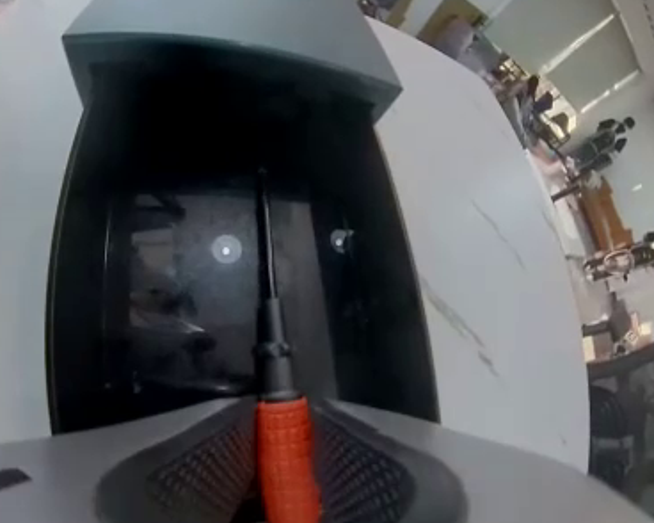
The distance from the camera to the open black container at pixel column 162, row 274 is 12.0 centimeters.
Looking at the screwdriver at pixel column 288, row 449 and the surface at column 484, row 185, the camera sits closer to the screwdriver at pixel column 288, row 449.
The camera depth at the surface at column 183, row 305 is 12.0 centimeters.
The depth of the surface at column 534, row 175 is 36.0 centimeters.
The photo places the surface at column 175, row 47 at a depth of 8.1 centimeters.
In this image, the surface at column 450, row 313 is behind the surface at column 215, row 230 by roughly 5.0 centimeters.
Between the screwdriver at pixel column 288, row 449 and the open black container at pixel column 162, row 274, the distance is 10.1 centimeters.
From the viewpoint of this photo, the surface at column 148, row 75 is 8.9 centimeters away.
